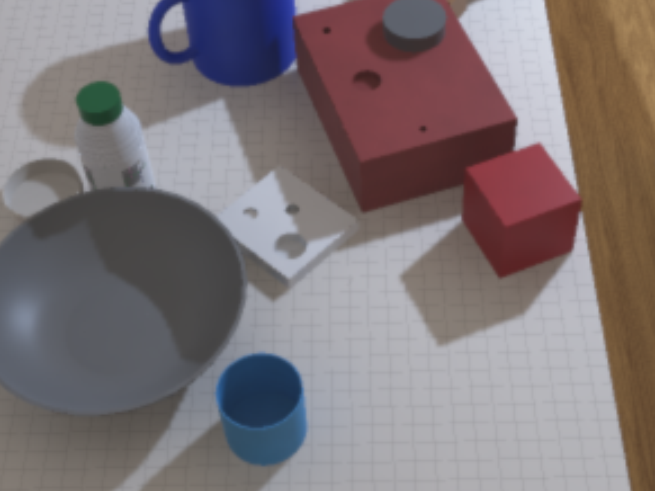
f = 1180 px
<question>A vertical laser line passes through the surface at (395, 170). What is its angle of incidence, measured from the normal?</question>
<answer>Approximately 90 degrees</answer>
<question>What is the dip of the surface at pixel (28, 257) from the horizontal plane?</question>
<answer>Approximately 53 degrees</answer>
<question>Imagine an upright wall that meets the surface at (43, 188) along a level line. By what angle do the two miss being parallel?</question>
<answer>Approximately 89 degrees</answer>
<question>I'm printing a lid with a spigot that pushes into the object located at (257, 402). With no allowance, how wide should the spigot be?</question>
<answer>Approximately 5.2 centimeters</answer>
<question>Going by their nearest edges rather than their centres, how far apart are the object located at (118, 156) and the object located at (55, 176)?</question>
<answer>Approximately 0.8 centimeters</answer>
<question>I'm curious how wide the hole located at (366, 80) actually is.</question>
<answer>Approximately 2.2 centimeters</answer>
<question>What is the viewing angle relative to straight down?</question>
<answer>Approximately 38 degrees</answer>
